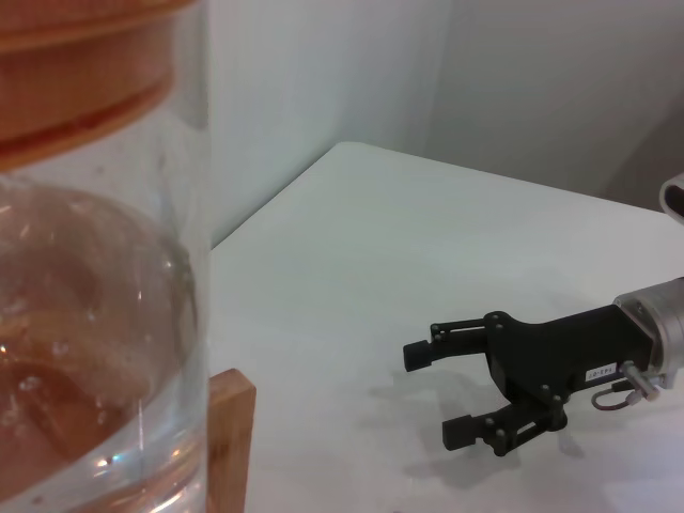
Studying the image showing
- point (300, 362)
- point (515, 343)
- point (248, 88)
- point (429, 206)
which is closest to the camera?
point (515, 343)

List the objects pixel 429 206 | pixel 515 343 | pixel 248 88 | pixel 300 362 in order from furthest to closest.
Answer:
pixel 429 206
pixel 248 88
pixel 300 362
pixel 515 343

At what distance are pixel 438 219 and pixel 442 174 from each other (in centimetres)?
12.0

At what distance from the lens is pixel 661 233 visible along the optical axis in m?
0.716

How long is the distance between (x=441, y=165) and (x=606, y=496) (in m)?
0.501

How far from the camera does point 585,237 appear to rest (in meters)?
0.695

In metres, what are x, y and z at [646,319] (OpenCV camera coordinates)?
(0.177, 0.034, 0.374)

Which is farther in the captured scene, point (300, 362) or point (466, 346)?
point (300, 362)

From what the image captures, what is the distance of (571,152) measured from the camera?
1227mm

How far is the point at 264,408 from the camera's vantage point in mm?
444

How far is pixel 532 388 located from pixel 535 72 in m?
0.951

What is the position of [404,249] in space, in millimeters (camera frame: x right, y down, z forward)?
(69, -9, 640)

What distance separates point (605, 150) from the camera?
3.955 ft

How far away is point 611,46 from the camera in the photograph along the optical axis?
1.105 m

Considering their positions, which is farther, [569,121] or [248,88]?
[569,121]

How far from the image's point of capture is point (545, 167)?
4.132ft

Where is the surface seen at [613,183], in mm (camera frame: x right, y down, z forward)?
(524, -143, 1233)

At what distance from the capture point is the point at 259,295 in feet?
1.820

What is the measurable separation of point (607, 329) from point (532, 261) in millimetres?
270

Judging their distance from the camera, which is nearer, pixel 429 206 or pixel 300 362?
pixel 300 362

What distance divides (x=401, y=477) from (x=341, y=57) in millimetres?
544

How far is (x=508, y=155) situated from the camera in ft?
4.173

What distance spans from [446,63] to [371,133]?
335 millimetres
